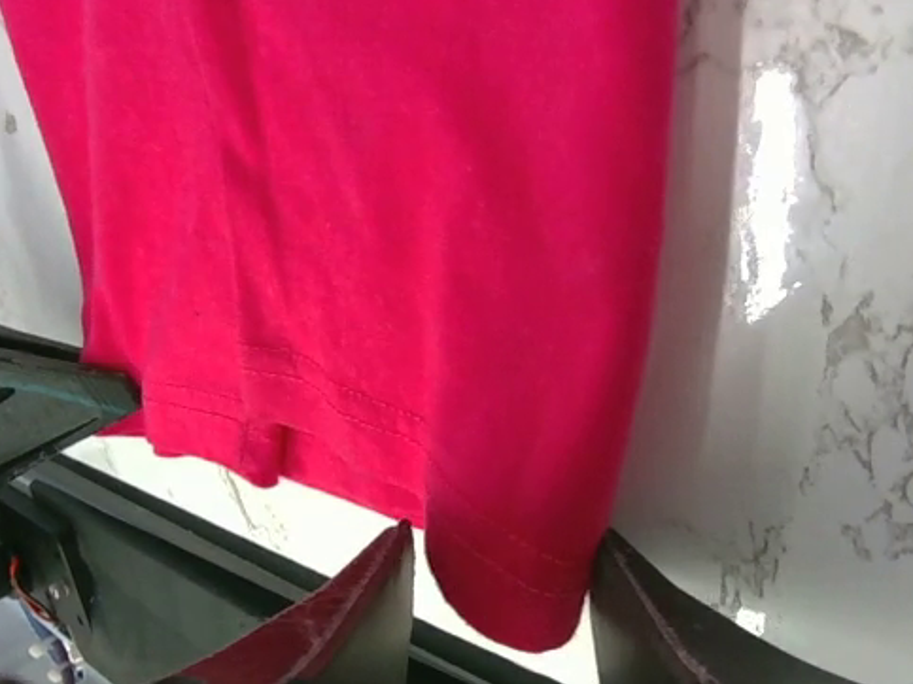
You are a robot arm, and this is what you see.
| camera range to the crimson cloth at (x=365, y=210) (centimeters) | 15.0 |
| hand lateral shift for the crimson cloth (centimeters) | 2.7 to the left |
